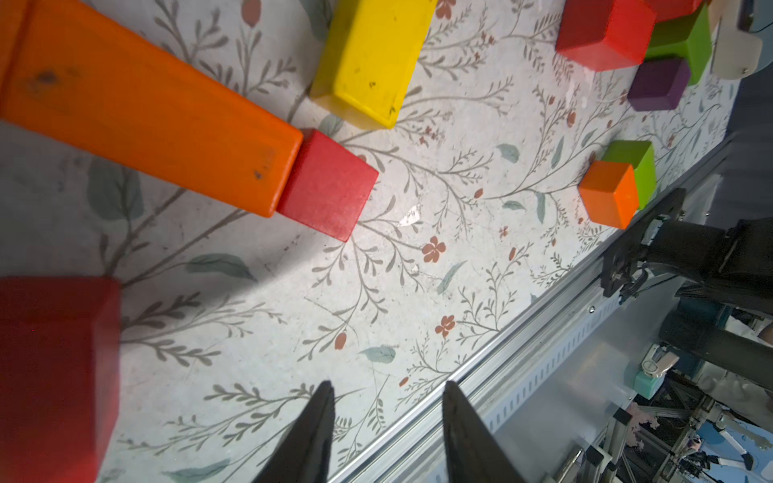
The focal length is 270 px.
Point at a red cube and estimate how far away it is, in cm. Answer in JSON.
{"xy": [328, 184], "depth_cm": 9.6}
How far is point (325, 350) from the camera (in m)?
0.15
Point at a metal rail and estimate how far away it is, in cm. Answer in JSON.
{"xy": [544, 334], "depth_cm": 29.8}
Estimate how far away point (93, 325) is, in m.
0.08
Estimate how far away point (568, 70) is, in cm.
19.4
